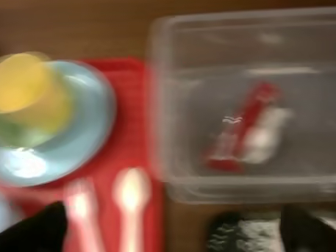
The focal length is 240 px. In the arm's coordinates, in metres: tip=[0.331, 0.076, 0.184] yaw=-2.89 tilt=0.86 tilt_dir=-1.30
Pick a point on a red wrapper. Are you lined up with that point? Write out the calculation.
Red wrapper: at (238, 126)
Going straight down, the gripper lands at: (177, 226)
Gap right in the image ≈ 0.072 m
Gap up in the image ≈ 0.107 m
Image right, in the arm's axes = (cos(yaw), sin(yaw)) = (cos(-2.89), sin(-2.89)) = (-0.969, -0.249)
Image up, in the arm's axes = (-sin(yaw), cos(yaw)) = (0.249, -0.969)
Move = gap right * image right + gap up * image up = 0.072 * (-0.969, -0.249) + 0.107 * (0.249, -0.969) = (-0.043, -0.122) m
Goal = tip + move = (0.331, 0.076) + (-0.043, -0.122) = (0.288, -0.046) m
Distance to move = sqrt((-0.043)^2 + (-0.122)^2) = 0.129 m
Lined up (within 0.02 m)? 0.129 >= 0.02, so no
